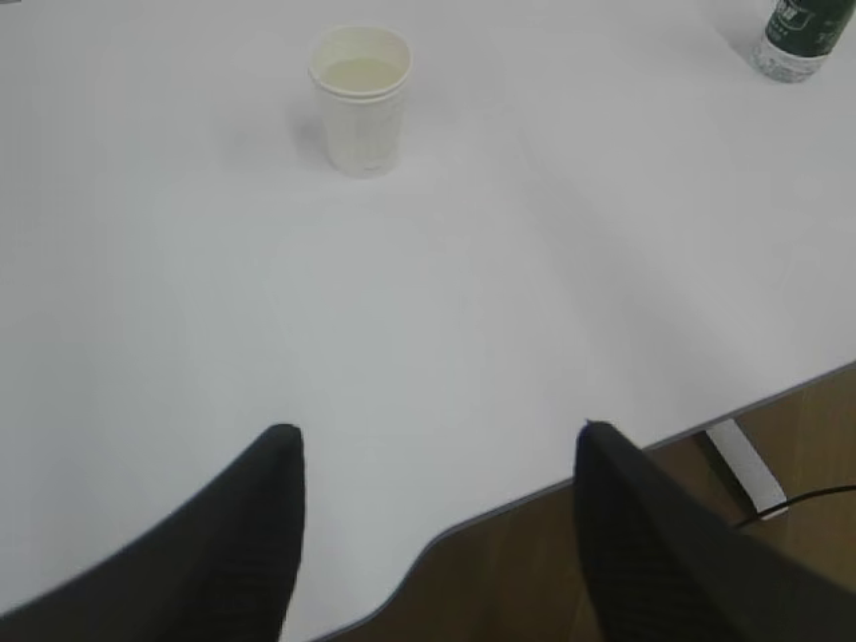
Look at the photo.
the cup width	0.058 m
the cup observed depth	0.432 m
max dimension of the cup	0.102 m
